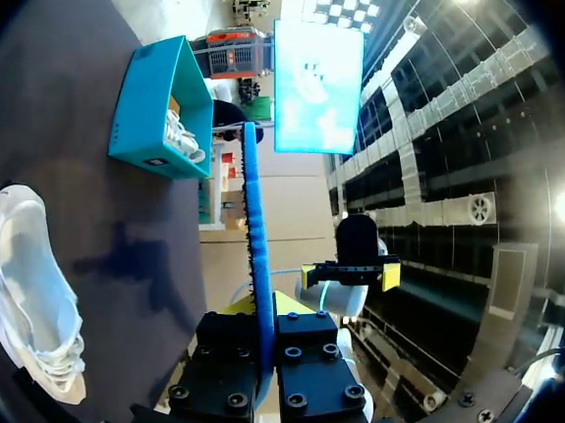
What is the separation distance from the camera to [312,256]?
2.250 m

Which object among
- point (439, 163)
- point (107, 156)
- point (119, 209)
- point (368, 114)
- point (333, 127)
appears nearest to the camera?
point (107, 156)

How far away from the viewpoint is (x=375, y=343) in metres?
5.548

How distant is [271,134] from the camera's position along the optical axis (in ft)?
8.734

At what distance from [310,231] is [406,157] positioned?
433.8 cm

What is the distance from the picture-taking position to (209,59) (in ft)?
7.555

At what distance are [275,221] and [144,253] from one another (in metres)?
1.926

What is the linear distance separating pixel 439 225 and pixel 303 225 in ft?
12.931

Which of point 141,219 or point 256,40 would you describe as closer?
point 141,219

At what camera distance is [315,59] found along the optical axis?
112.6 cm

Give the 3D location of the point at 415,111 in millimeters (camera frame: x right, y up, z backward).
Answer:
(3495, 2581, -4134)

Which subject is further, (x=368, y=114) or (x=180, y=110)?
(x=368, y=114)

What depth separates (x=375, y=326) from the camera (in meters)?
5.812

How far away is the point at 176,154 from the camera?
0.378 metres

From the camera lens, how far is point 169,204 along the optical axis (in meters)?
0.624

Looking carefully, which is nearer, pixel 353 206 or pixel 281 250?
pixel 281 250

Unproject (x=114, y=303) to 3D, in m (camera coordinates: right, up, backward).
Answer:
(-0.338, -0.190, -0.288)

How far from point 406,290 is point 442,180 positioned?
9.799 ft

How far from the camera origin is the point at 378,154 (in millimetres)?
6054

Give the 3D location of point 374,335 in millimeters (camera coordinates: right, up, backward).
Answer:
(3253, -4212, -5716)

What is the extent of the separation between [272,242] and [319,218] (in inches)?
24.32

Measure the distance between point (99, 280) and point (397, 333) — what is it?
6906mm

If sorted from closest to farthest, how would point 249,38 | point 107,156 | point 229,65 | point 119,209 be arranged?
point 107,156 → point 119,209 → point 249,38 → point 229,65
